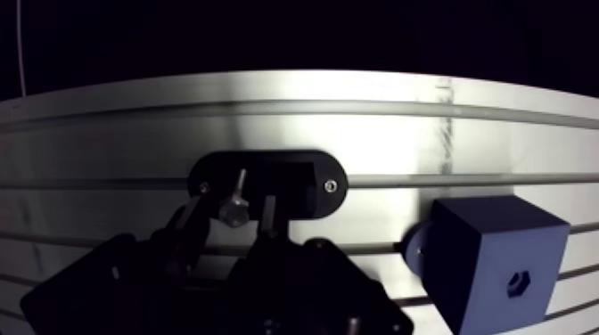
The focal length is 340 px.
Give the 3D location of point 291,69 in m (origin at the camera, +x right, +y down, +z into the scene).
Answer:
(-0.002, -0.068, 0.211)

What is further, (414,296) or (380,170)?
(414,296)

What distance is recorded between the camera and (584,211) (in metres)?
0.24

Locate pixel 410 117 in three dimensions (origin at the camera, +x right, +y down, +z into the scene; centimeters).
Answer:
(7.7, -4.0, 21.8)

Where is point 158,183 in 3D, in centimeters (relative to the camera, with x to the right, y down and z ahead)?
(-9.9, 0.5, 23.2)

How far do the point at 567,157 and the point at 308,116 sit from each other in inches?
8.90

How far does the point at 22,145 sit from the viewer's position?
0.22 m

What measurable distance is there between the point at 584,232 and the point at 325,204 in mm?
267

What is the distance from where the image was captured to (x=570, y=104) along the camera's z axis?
21.5 centimetres

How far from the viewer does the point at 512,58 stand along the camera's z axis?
21.0 centimetres

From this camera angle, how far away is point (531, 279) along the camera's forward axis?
170mm

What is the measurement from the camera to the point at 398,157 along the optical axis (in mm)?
224

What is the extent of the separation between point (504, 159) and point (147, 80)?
264 mm

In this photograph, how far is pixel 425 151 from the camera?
223 mm

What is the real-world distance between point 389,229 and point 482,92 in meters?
0.12

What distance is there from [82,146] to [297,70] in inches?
6.58

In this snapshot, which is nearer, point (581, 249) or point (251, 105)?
point (251, 105)

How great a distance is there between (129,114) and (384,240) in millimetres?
203

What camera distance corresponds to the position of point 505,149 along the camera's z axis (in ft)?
0.73

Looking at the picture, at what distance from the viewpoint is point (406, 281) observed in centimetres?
24.7

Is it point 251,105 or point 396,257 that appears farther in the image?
point 396,257
